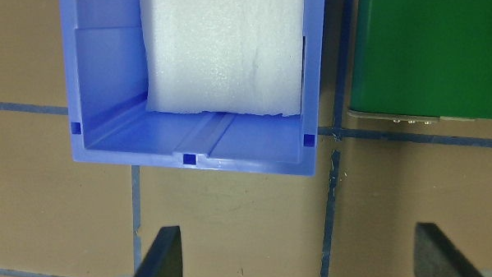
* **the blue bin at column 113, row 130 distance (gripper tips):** 10 inches
